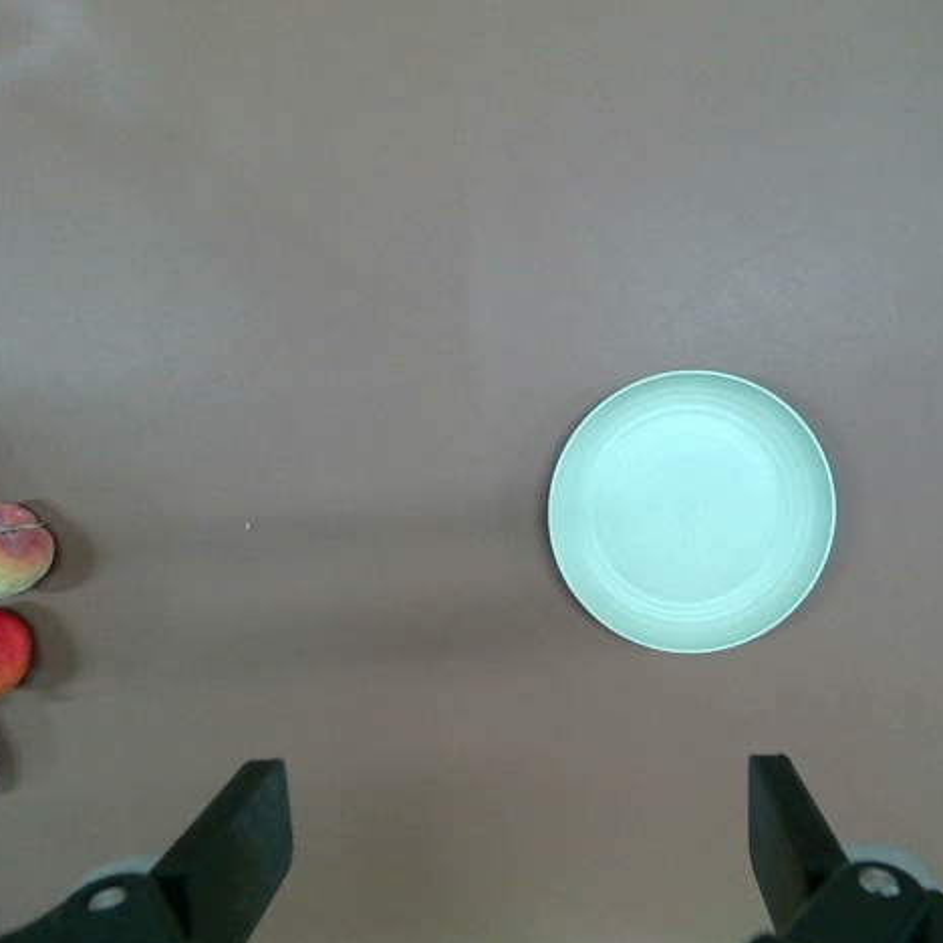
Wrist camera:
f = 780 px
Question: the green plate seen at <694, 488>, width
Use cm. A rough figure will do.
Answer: I'd put it at 23 centimeters.

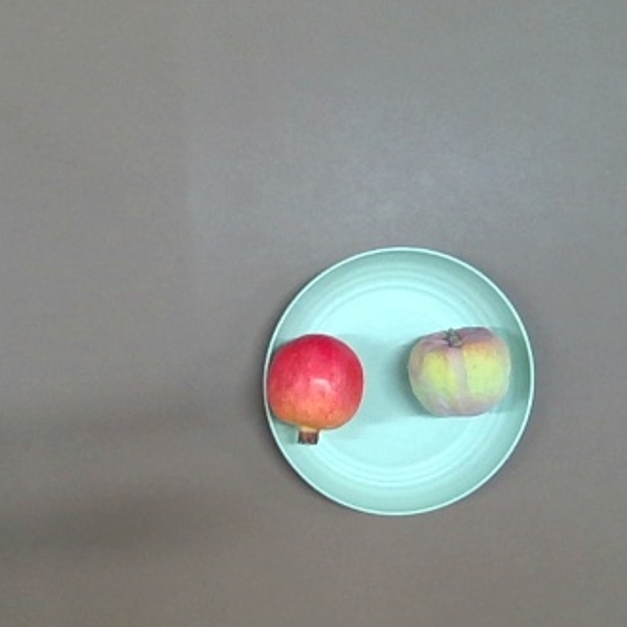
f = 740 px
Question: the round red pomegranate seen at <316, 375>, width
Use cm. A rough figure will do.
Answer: I'd put it at 8 centimeters.

